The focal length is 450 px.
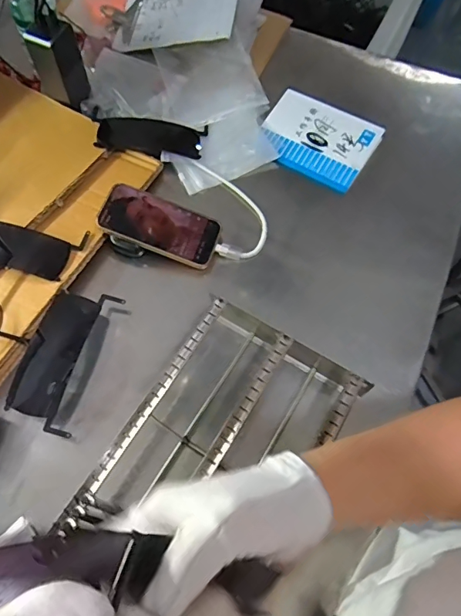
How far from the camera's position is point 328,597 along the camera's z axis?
47.0cm

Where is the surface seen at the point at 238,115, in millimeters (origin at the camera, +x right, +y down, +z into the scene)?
(13, -300, 699)

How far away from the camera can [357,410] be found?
50.8 centimetres

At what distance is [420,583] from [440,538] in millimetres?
98

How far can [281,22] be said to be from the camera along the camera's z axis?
2.730 ft

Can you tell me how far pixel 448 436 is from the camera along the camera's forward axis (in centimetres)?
29.4

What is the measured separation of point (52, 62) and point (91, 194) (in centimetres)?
19.0

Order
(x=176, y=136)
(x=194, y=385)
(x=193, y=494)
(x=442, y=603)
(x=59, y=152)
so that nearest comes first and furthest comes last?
1. (x=193, y=494)
2. (x=442, y=603)
3. (x=194, y=385)
4. (x=59, y=152)
5. (x=176, y=136)

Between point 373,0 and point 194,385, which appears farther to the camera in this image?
point 373,0

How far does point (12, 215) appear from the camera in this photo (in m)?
0.595

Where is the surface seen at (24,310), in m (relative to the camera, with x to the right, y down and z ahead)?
(-0.251, 0.003, 0.545)

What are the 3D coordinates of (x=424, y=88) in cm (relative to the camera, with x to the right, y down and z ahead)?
(32.4, -36.6, 74.7)

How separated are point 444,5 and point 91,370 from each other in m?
2.395

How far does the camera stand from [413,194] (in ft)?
2.344

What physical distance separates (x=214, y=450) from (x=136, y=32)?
69.8 cm

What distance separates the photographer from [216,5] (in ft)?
2.382

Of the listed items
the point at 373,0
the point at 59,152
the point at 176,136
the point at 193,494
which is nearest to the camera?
the point at 193,494

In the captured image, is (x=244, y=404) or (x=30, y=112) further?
(x=30, y=112)

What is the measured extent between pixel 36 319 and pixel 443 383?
128.0 centimetres

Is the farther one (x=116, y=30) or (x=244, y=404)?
(x=116, y=30)

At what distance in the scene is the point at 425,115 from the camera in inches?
28.53

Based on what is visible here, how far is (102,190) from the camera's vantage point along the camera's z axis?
635 millimetres

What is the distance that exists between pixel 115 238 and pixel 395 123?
19.63 inches
